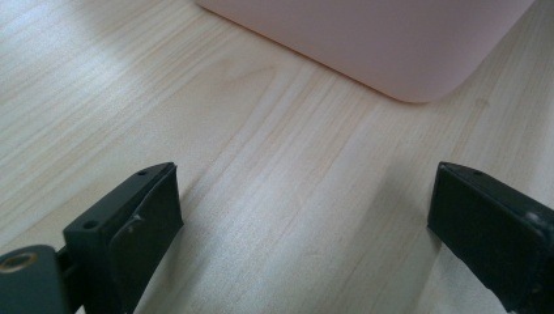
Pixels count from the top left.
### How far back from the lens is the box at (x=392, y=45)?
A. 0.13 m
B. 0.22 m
A. 0.13 m

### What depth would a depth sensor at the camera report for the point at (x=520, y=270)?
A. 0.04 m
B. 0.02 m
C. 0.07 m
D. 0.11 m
C. 0.07 m

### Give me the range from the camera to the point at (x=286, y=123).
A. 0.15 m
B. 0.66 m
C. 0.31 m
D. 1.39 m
A. 0.15 m

